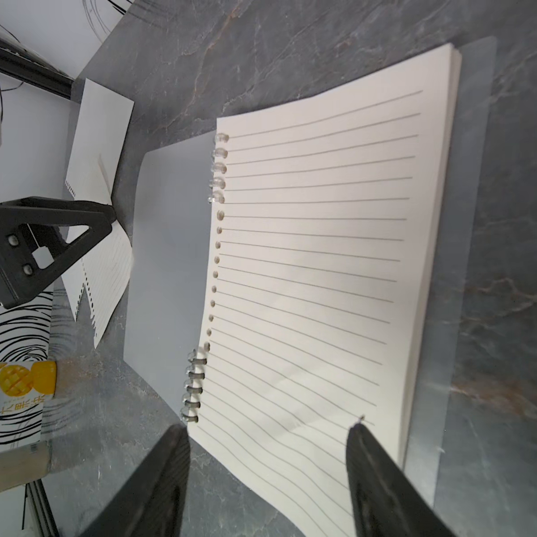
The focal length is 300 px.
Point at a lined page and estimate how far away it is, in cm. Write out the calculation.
Pixel: (325, 217)
Edges: (281, 510), (339, 87)
Span in pixels = sqrt((339 - 281)**2 + (510 - 87)**2) = 427 px
True span ~ 21.2 cm
Depth = focal length * true span / span in pixels = 300 * 21.2 / 427 = 14.9 cm
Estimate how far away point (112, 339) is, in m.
0.353
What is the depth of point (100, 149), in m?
0.424
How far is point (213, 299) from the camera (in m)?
0.216
